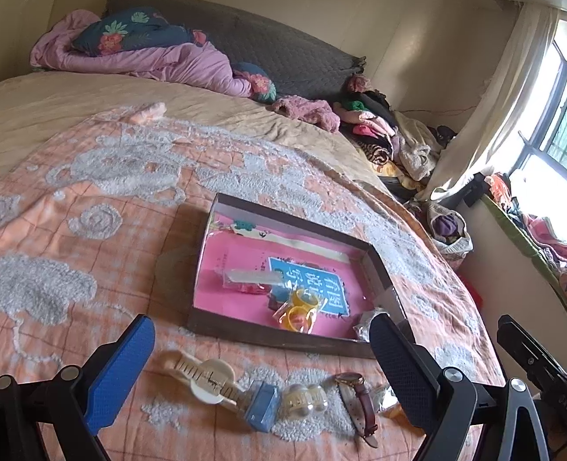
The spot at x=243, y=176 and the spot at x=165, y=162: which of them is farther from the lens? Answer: spot at x=243, y=176
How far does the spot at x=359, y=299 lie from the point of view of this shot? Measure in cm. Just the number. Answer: 40.9
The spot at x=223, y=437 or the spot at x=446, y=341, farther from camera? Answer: spot at x=446, y=341
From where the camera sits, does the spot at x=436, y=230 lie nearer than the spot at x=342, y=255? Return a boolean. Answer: False
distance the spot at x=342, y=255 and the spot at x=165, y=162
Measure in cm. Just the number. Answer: 38.4
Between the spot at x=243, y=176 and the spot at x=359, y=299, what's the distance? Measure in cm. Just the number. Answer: 34.4
